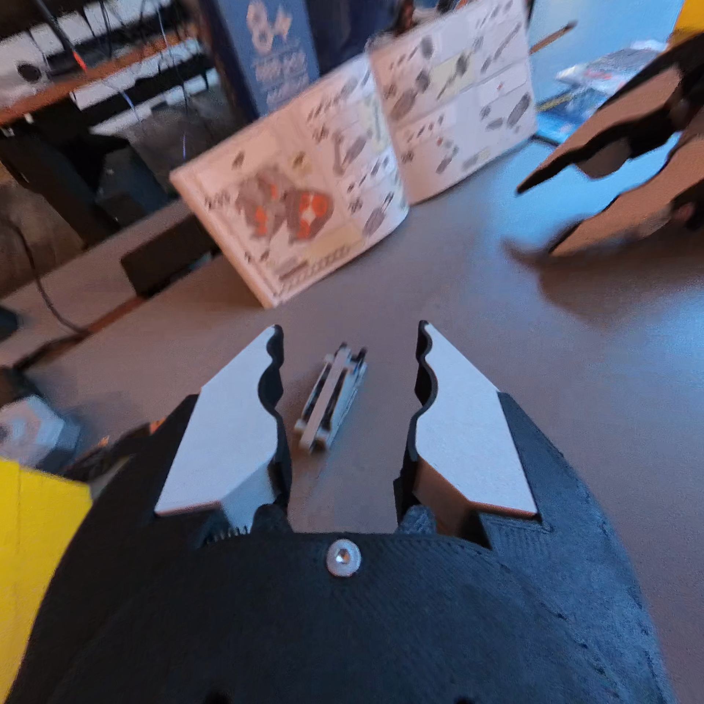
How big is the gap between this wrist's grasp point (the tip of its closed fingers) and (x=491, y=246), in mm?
182

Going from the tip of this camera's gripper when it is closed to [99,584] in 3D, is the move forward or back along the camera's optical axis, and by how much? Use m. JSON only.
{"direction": "back", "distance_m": 0.102}

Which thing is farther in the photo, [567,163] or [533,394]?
[567,163]

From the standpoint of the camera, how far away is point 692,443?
0.516ft

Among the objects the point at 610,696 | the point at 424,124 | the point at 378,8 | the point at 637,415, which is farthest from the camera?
the point at 424,124

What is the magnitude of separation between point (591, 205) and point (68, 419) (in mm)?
476

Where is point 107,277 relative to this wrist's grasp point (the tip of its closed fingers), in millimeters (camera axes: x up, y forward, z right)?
(76, 203, -293)

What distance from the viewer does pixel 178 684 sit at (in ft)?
0.125

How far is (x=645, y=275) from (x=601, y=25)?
54.4 cm

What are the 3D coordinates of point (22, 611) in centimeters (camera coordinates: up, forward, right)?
(-11.4, 13.0, -14.5)

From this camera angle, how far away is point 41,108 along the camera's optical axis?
97.7 cm

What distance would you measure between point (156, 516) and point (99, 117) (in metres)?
1.595

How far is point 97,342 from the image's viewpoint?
0.965ft

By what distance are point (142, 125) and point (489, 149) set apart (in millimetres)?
4092

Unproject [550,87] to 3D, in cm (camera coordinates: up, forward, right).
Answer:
(34.7, 38.8, 26.0)

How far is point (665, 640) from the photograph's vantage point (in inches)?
4.85

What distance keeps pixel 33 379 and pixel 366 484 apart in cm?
33.7

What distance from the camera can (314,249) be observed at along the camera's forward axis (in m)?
0.268

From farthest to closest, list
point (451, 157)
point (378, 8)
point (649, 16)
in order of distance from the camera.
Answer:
point (649, 16) → point (451, 157) → point (378, 8)

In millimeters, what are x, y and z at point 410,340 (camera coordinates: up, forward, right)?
(9, 226, 45)

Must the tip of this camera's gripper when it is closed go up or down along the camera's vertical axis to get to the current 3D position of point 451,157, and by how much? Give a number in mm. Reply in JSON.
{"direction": "up", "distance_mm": 182}

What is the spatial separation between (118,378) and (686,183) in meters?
0.433

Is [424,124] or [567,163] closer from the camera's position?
[567,163]

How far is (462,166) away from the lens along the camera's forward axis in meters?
0.307

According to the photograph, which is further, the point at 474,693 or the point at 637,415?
the point at 637,415

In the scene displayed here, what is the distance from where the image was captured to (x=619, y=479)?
0.155 m

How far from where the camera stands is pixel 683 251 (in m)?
0.220
